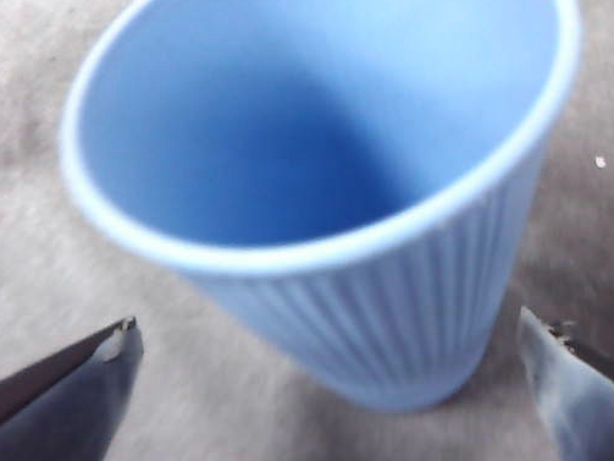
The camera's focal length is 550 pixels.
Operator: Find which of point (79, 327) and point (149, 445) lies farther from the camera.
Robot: point (79, 327)
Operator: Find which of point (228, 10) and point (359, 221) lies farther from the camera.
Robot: point (359, 221)
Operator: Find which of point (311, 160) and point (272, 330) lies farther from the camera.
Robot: point (311, 160)
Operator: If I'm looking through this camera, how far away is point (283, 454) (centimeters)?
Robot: 16.0 cm
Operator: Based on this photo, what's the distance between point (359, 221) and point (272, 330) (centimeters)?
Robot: 8.0 cm
